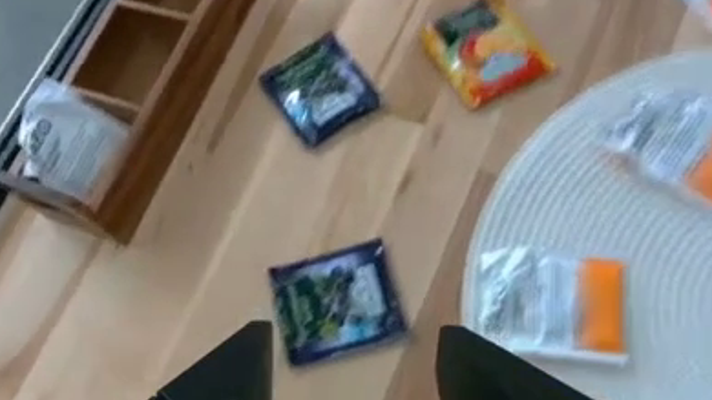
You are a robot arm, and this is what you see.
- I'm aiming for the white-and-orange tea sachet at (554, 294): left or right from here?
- Right
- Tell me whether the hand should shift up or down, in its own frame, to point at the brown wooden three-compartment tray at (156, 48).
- Up
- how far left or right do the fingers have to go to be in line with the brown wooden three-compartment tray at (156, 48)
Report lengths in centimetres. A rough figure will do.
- 13cm to the left
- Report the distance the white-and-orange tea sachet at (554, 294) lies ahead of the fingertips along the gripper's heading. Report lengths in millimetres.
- 218mm
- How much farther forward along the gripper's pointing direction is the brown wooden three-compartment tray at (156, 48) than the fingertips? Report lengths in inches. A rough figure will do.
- 15in
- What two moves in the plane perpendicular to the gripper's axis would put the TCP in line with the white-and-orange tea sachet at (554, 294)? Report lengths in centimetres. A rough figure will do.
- 13cm to the right; 9cm down
